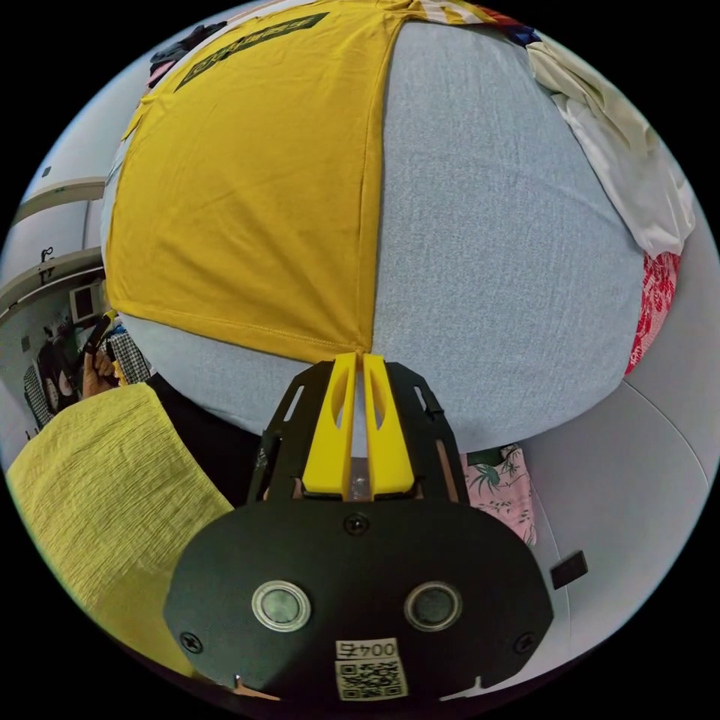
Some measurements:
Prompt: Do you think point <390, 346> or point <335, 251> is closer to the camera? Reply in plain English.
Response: Point <390, 346> and point <335, 251> differ in depth, and the closer of them is point <335, 251>.

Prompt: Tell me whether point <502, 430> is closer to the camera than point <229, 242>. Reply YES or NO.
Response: NO.

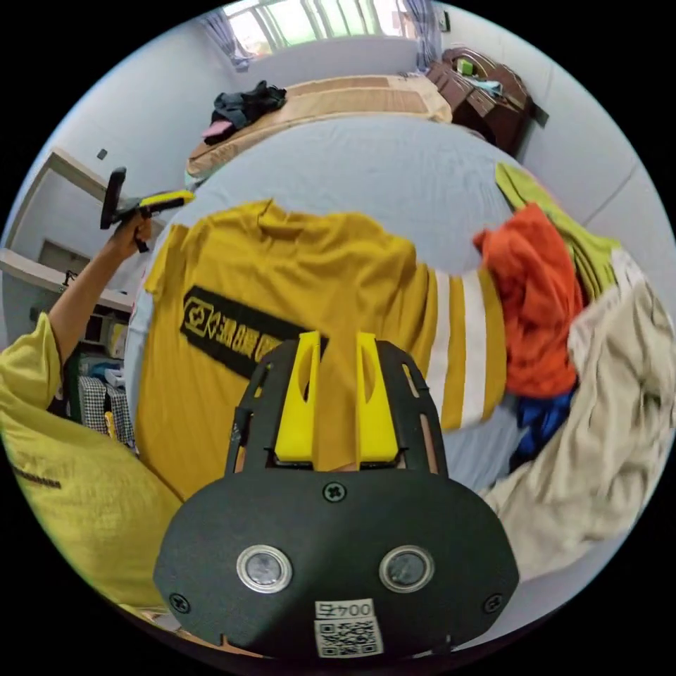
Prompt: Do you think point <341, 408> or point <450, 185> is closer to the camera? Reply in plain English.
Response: Point <341, 408> and point <450, 185> differ in depth, and the closer of them is point <341, 408>.

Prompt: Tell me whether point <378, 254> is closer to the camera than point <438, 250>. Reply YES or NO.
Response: YES.

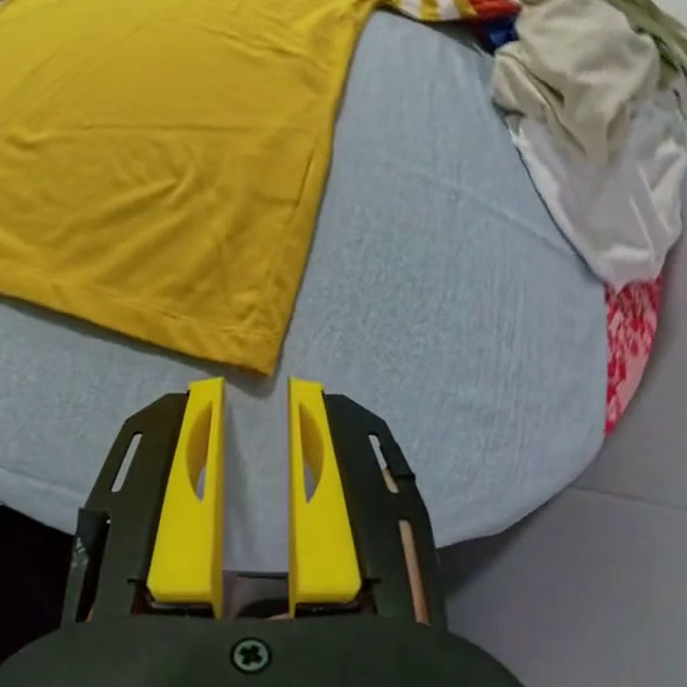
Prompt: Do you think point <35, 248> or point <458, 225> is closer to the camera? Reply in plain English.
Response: Point <35, 248> and point <458, 225> differ in depth, and the closer of them is point <35, 248>.

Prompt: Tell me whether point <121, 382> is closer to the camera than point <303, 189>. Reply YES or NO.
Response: YES.

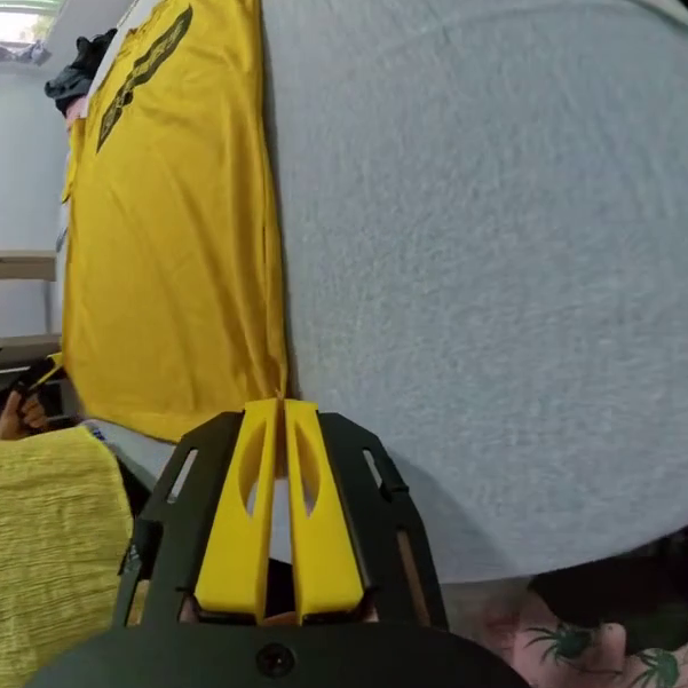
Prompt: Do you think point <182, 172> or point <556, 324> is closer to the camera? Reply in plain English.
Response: Point <182, 172> and point <556, 324> differ in depth, and the closer of them is point <556, 324>.

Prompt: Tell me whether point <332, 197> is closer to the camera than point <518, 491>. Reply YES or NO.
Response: NO.

